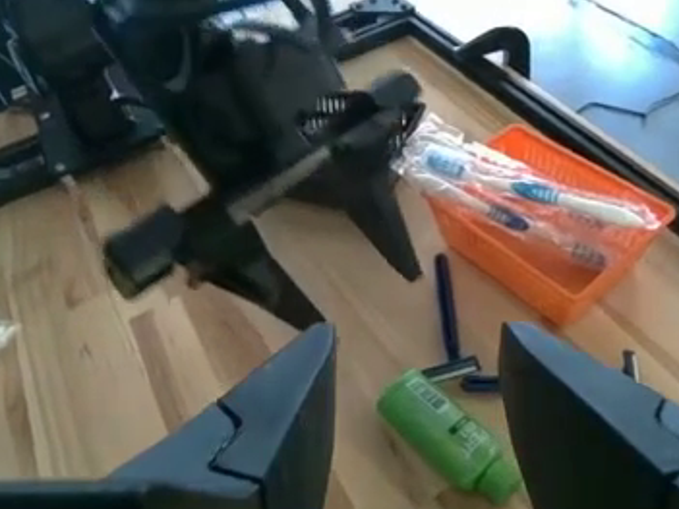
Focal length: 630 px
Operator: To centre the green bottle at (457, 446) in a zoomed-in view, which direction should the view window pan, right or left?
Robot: Right.
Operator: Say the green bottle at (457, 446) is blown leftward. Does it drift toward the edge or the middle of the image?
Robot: The middle.
